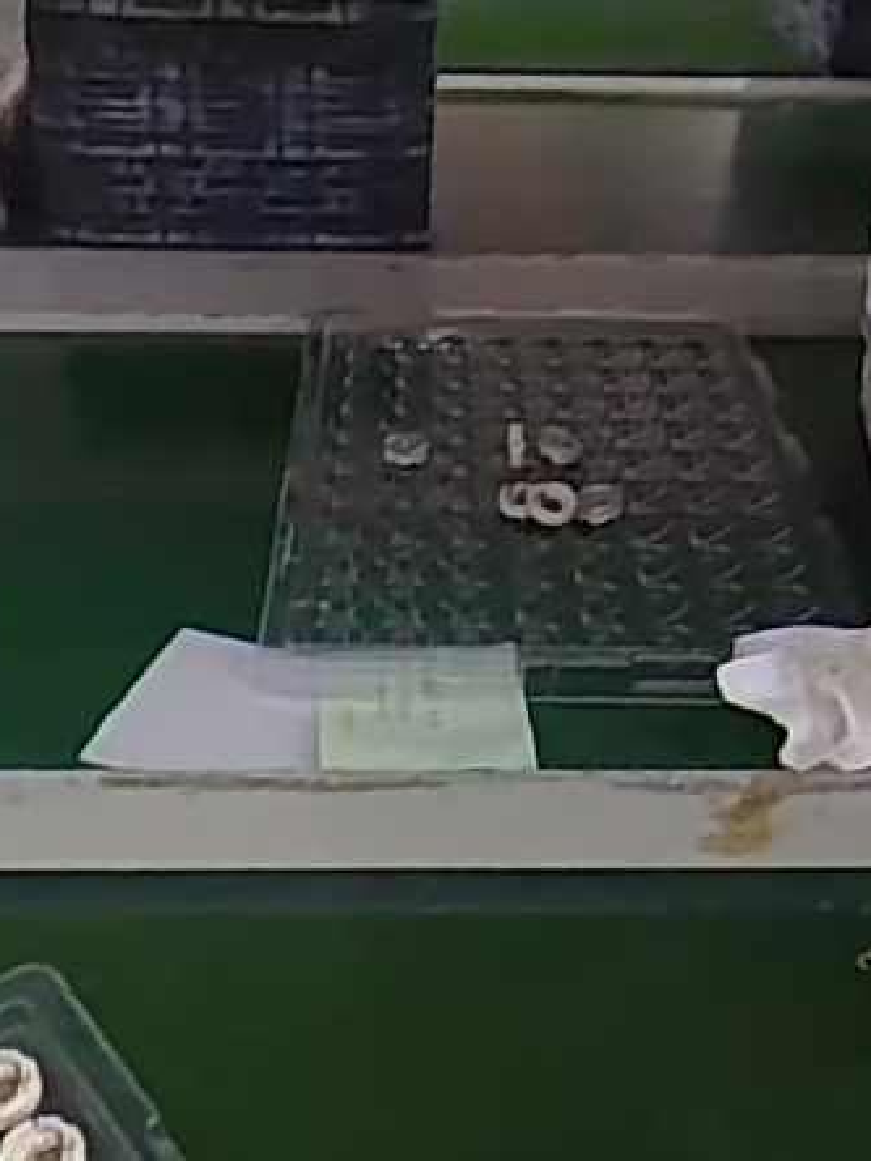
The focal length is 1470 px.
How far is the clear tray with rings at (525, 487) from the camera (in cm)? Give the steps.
Opposite edges: (264, 591), (860, 595)
Real size ≈ 29.3 cm
Size in pixels = sqrt((860 - 264)^2 + (595 - 591)^2) = 596 px
Distance from the camera = focal length * real size / size in pixels = 1470 * 29.3 / 596 = 72.3 cm
